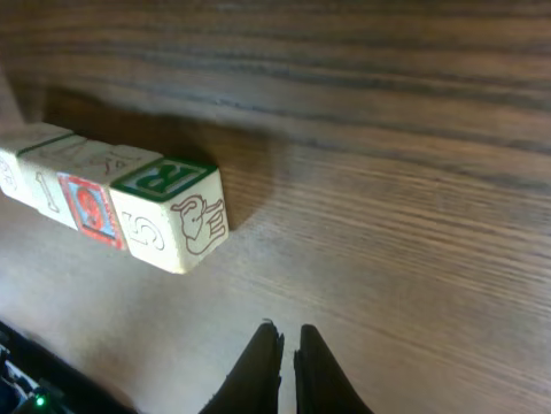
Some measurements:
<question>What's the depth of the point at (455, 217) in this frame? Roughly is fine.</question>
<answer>Estimated at 10cm.</answer>
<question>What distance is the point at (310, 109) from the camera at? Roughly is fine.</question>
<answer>It's 11cm away.</answer>
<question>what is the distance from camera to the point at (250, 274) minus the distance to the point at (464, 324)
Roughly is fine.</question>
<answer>5cm, approximately.</answer>
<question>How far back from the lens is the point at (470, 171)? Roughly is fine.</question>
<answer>I'd say 9cm.</answer>
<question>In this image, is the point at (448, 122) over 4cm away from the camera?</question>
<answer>yes</answer>
